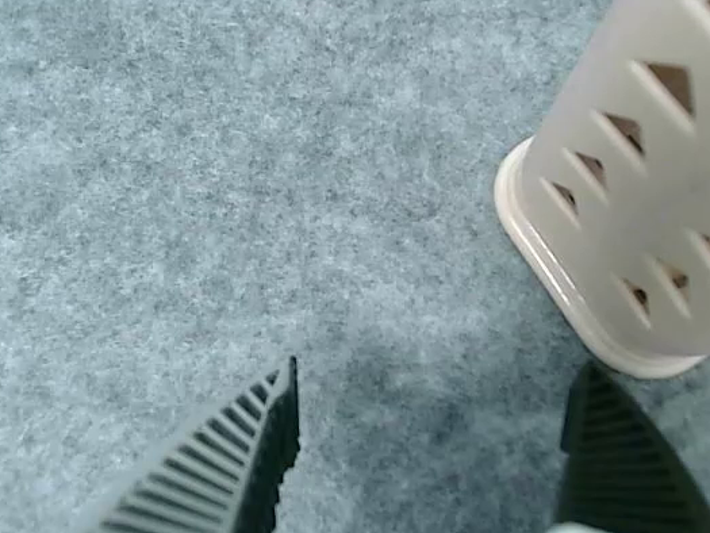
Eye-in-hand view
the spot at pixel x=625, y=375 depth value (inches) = 5.5
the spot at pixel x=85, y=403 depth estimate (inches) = 5.5
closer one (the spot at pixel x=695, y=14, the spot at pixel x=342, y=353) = spot at pixel x=695, y=14
